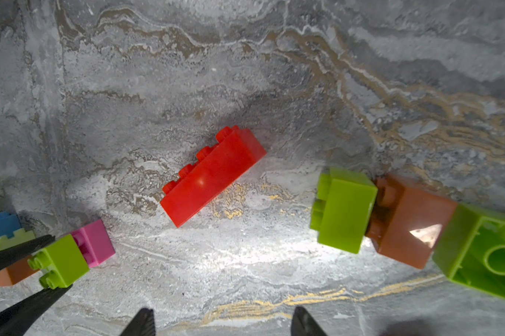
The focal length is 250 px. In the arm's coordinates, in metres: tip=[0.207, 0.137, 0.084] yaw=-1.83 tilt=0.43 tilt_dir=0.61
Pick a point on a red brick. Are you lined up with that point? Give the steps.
Red brick: at (212, 175)
Spot straight below the gripper: (264, 239)
Offset right in the image ≈ -0.024 m
Offset up in the image ≈ 0.045 m
Image right, in the arm's axes = (cos(yaw), sin(yaw)) = (cos(-1.83), sin(-1.83)) = (-0.256, -0.967)
Image up, in the arm's axes = (-sin(yaw), cos(yaw)) = (0.967, -0.256)
Move = offset right × image right + offset up × image up = -0.024 × (-0.256, -0.967) + 0.045 × (0.967, -0.256) = (0.050, 0.012) m
Goal = tip + move = (0.207, 0.137) + (0.050, 0.012) = (0.257, 0.149) m
Length of the move = √(0.050² + 0.012²) = 0.051 m
Lined up (within 0.02 m)? 0.051 ≥ 0.02, so no
